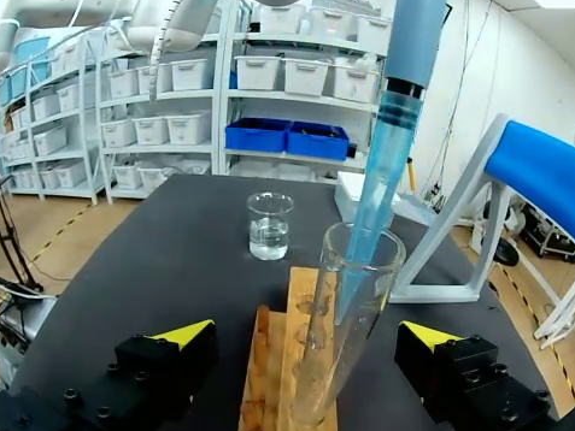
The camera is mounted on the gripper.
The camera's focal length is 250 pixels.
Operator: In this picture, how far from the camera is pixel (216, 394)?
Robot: roughly 0.189 m
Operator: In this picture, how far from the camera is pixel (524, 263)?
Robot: roughly 1.402 m
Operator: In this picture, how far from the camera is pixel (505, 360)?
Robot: roughly 0.200 m
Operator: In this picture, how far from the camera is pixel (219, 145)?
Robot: roughly 1.754 m
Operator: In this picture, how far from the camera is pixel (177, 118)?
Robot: roughly 1.666 m
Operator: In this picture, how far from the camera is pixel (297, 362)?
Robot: roughly 0.148 m
